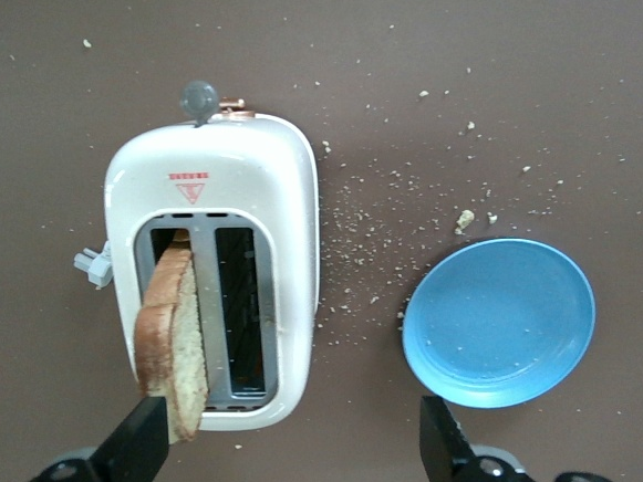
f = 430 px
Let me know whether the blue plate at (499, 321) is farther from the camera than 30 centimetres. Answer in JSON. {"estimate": true}
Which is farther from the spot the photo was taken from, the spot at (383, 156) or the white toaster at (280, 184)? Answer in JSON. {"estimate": "spot at (383, 156)"}
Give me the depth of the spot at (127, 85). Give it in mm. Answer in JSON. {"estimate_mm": 394}
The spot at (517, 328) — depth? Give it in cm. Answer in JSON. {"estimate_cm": 46.3}
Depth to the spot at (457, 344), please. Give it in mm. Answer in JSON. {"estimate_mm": 470}
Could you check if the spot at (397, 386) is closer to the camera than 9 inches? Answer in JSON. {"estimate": false}
